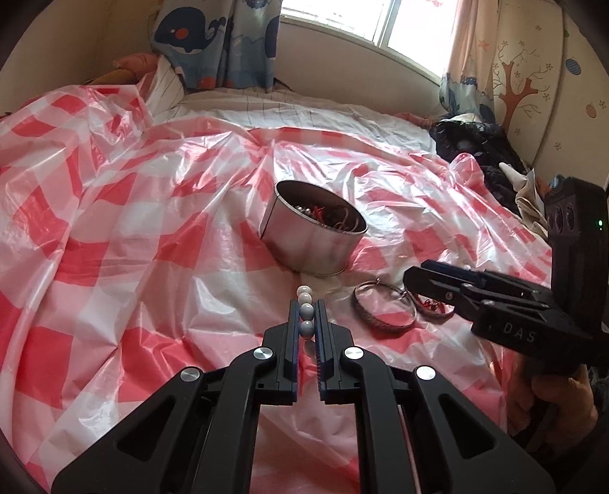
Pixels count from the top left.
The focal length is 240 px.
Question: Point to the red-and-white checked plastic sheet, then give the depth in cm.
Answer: (114,236), 16.9 cm

